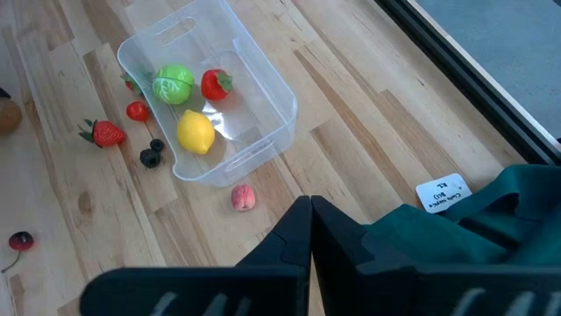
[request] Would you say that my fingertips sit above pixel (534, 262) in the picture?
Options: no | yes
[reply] yes
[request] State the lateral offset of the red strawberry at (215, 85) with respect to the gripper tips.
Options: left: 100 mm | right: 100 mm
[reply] left: 100 mm
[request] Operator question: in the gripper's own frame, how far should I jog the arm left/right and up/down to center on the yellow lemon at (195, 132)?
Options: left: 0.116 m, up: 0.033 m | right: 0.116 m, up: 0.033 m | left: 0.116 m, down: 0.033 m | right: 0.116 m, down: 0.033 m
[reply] left: 0.116 m, down: 0.033 m
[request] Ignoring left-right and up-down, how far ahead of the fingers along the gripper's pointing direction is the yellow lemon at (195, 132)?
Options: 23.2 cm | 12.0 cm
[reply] 23.2 cm
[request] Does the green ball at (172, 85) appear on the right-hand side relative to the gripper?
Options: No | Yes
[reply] No
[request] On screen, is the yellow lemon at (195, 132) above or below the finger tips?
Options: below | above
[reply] above
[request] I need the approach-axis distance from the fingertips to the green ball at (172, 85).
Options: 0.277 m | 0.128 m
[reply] 0.277 m
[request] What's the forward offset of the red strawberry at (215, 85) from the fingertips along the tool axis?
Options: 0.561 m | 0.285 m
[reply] 0.285 m
